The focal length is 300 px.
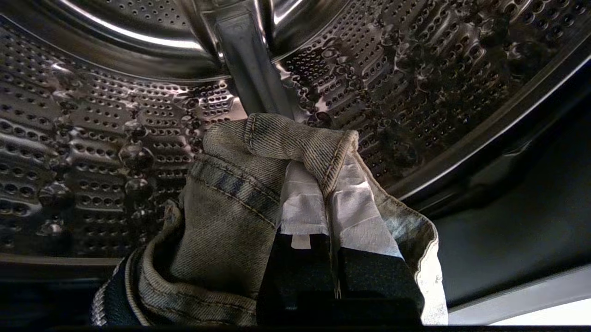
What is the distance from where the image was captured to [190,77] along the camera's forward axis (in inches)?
22.84

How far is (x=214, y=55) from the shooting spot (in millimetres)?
621

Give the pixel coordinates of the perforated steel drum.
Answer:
(115, 138)

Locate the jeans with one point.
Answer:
(296, 142)
